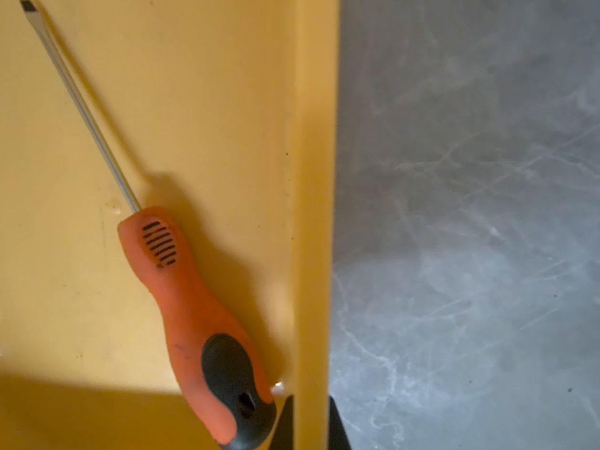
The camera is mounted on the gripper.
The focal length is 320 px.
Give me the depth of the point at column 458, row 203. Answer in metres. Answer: About 0.129 m from the camera.
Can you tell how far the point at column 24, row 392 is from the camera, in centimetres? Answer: That's 14.5 cm.
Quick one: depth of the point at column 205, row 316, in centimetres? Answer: 12.1 cm from the camera.
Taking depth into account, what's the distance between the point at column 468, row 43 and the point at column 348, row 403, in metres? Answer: Just about 0.146 m.
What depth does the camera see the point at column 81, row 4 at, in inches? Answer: That's 4.4 in.
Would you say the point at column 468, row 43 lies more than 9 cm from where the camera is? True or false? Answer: True.
